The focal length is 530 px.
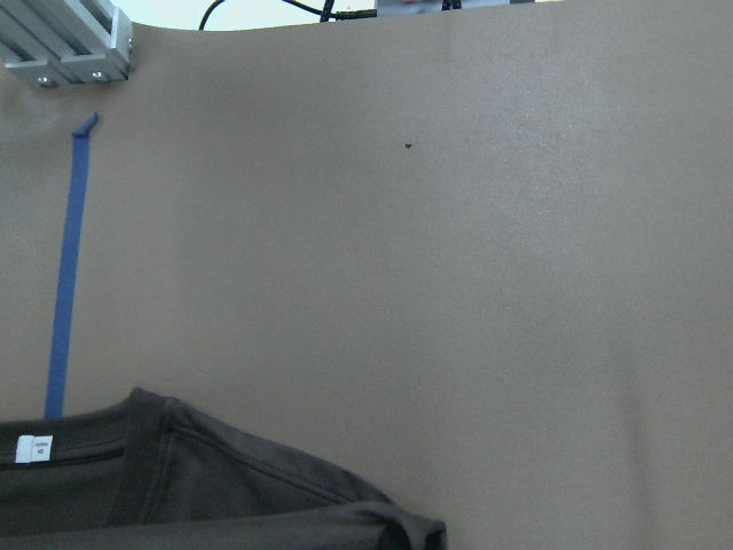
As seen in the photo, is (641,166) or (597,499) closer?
(597,499)

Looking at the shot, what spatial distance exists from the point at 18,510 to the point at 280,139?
23.1 centimetres

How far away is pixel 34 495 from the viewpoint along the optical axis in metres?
0.263

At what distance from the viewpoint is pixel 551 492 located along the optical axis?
0.239 meters

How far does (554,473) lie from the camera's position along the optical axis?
0.787 ft

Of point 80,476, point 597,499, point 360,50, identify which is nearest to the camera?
point 597,499

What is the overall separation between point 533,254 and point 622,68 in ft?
0.373

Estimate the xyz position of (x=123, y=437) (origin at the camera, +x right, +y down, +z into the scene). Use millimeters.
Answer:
(-122, 82, 264)

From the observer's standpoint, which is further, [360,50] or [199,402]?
[360,50]

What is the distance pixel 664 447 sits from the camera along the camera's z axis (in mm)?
237

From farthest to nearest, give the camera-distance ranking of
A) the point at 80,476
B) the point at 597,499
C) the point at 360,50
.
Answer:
the point at 360,50 → the point at 80,476 → the point at 597,499

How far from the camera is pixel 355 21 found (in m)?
0.303

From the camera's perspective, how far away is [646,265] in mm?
256

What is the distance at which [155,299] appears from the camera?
27.9 centimetres

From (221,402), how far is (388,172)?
0.478 feet

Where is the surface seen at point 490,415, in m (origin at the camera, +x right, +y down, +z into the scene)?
(0.058, 0.067, 0.249)

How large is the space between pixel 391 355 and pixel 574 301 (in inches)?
3.63

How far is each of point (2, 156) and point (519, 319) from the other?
0.305 meters

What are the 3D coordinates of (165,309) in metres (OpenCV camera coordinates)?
(-0.106, 0.019, 0.277)

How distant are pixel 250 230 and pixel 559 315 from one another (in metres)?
0.163

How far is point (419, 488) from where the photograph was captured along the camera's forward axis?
24.4cm

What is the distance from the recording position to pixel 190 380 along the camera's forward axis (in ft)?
0.878

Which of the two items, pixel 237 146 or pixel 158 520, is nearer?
pixel 158 520
